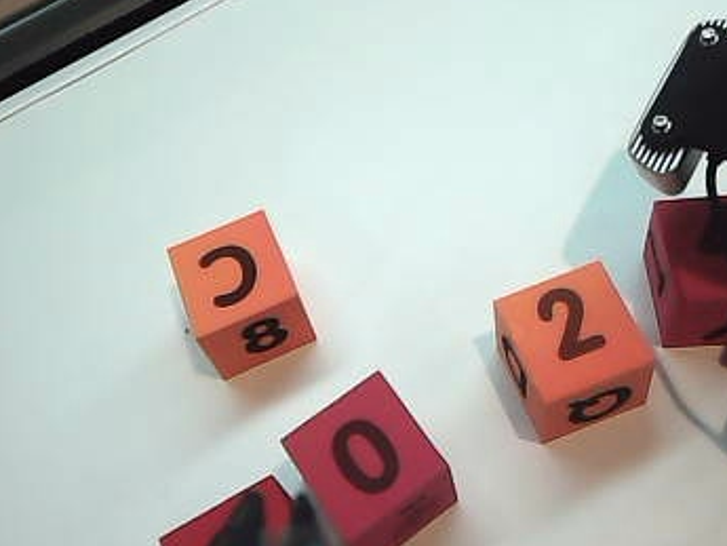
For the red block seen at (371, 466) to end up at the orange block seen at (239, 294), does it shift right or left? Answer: left
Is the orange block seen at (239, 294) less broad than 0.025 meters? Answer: nope
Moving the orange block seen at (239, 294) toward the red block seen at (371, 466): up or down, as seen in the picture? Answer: down
